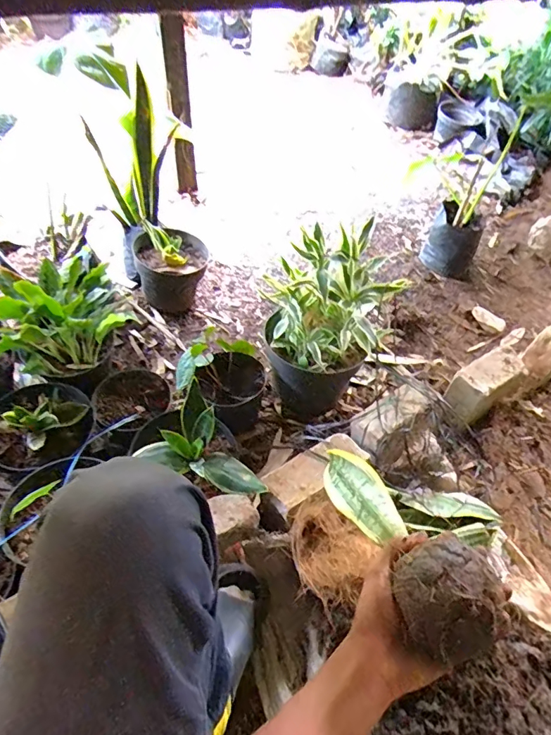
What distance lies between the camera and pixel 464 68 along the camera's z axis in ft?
6.23

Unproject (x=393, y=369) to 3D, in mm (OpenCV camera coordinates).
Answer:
(290, 7, 1146)

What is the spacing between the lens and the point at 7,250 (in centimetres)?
109.2

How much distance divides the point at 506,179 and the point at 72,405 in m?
1.74

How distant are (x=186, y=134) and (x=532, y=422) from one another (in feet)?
4.05

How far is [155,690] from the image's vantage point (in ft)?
0.96

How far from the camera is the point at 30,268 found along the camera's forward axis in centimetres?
111.5

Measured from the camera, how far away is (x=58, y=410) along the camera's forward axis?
33.34 inches

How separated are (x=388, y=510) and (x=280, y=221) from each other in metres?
1.18

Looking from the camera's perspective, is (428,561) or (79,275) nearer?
(428,561)

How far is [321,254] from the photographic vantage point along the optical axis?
84.6 cm

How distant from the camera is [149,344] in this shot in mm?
1143

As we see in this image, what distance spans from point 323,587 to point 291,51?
2382 mm

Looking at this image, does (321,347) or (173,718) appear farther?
(321,347)

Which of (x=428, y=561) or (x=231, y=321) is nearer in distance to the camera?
(x=428, y=561)

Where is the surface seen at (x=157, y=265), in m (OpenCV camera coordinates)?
(-0.285, -0.246, 1.159)

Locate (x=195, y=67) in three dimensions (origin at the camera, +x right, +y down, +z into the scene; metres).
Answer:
(-0.365, -1.369, 2.228)

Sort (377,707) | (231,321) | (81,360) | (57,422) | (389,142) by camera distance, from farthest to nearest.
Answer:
(389,142) > (231,321) > (81,360) > (57,422) > (377,707)

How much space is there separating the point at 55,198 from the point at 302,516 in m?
0.90

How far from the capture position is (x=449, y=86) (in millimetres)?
1951

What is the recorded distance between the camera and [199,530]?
12.23 inches

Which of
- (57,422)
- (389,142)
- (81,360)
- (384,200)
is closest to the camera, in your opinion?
(57,422)

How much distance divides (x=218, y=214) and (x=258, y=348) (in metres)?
0.62
